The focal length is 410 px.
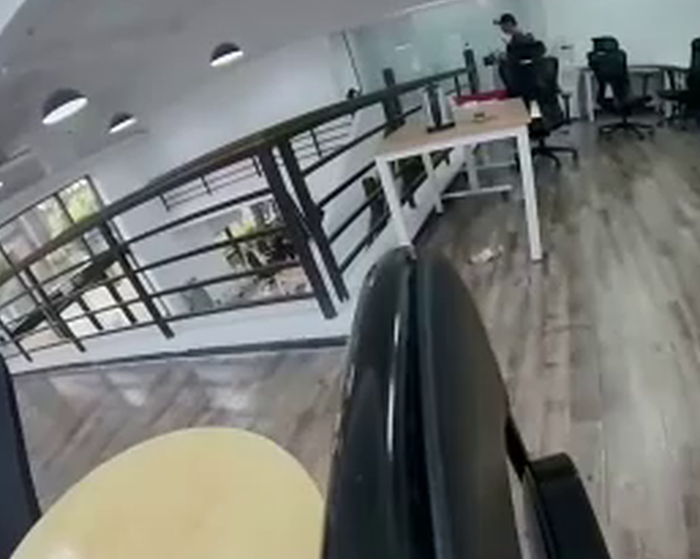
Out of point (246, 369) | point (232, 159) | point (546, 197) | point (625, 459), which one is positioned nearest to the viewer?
point (625, 459)

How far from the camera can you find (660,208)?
7.645ft

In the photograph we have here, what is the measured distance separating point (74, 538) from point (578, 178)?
3822 millimetres

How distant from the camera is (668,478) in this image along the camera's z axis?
811 millimetres

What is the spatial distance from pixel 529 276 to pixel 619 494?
1.339 m

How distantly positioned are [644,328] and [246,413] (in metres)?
1.764

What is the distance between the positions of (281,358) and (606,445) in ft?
5.209

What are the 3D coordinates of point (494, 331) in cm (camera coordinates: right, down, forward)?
(61.9, 20.7, 170.4)

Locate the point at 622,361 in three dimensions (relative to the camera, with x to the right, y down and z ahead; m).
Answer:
(0.985, 0.252, 1.271)

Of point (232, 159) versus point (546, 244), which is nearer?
point (232, 159)

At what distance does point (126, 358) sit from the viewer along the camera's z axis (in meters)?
2.877

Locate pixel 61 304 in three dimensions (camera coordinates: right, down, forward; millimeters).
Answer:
(-2514, 80, 3401)

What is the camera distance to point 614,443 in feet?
3.239

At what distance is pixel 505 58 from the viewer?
3.509 metres

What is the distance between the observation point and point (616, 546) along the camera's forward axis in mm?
715

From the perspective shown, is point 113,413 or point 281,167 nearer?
point 281,167

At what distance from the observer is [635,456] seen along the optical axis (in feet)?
3.002

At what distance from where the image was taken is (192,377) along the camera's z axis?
2332mm

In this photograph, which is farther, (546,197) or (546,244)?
(546,197)

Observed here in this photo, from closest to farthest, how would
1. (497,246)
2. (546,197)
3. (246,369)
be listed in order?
(246,369) < (497,246) < (546,197)

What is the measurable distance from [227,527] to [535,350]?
1415mm

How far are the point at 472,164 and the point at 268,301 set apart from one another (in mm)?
2153

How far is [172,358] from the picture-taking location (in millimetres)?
2643
